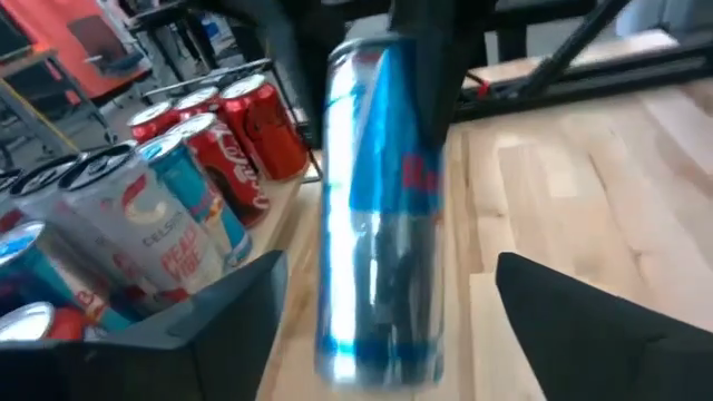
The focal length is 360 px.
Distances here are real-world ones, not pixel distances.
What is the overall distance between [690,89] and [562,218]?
279mm

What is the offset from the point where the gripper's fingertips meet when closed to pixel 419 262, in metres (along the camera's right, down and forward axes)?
(0.012, 0.002, 0.021)

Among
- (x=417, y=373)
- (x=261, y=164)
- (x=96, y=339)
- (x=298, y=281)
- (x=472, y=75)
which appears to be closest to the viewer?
(x=417, y=373)

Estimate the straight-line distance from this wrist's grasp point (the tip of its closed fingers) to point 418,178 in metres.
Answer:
0.04

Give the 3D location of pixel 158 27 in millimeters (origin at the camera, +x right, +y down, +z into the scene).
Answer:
(-2058, -1809, 3658)

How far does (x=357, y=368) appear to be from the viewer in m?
0.12

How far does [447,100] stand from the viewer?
13.5cm

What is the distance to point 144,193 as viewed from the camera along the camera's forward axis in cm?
26.0

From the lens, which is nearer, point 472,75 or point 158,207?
point 158,207

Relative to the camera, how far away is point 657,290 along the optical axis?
0.895 feet

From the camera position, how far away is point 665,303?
0.26 m

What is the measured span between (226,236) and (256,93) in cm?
16.3

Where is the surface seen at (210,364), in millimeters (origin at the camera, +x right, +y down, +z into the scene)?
(-26, 28, 62)

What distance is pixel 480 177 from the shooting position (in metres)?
0.43

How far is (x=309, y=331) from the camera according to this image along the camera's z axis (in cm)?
33.8

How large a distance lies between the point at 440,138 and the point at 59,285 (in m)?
0.28

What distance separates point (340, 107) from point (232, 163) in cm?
26.0

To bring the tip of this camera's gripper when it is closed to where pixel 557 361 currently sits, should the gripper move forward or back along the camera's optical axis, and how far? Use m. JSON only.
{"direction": "back", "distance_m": 0.031}

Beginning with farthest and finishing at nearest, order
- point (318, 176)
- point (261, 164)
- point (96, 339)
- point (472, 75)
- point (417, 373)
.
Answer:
1. point (472, 75)
2. point (318, 176)
3. point (261, 164)
4. point (96, 339)
5. point (417, 373)

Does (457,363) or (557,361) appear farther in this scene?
(457,363)

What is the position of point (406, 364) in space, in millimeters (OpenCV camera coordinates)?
(16, 56, 125)

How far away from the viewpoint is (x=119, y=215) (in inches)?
9.83

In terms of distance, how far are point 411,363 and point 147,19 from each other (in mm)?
4404

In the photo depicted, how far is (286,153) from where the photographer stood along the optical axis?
17.45 inches

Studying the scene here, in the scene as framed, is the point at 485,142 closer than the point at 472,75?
Yes

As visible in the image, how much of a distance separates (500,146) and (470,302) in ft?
0.78

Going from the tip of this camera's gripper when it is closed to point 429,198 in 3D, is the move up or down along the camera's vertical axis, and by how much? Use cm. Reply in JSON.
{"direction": "up", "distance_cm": 2.1}
